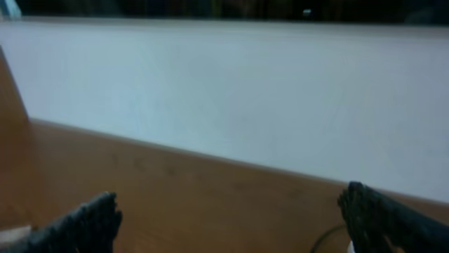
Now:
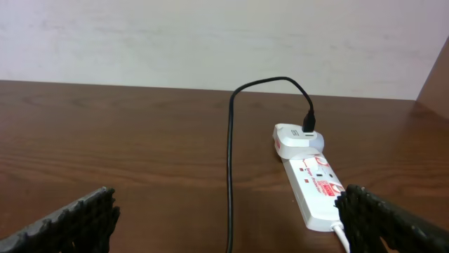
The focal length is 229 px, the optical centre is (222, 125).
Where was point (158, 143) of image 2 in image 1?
[236, 235]
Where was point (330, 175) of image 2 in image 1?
out of view
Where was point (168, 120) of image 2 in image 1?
[246, 207]
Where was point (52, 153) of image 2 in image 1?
[155, 228]
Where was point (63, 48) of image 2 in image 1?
[169, 122]
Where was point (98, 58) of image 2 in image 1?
[194, 132]
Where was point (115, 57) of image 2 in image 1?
[207, 133]
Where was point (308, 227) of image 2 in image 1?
out of view
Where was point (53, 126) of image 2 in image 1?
[156, 196]
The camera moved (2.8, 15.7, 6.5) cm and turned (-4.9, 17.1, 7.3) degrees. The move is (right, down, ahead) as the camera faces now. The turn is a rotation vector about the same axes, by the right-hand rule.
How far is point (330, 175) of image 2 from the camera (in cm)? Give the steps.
Match in image 1: out of view, so can't triangulate
Depth ≈ 31.9 cm
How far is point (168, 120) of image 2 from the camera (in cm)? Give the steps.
Match in image 1: (246, 207)
Lens distortion: small
Corrected for the turn = (246, 207) rotated by (4.9, -17.1, -7.3) degrees = (186, 187)
Parallax in y = 187 - 120 = 67 px
Pixels from centre = 187 - 125 = 62 px
Depth = (focal length · move down - pixels from centre · move ahead) / parallax = (229 · 15.7 - 62 · 6.5) / 67 = (3595.3 - 403) / 67 = 3192.3 / 67 = 47.6 cm
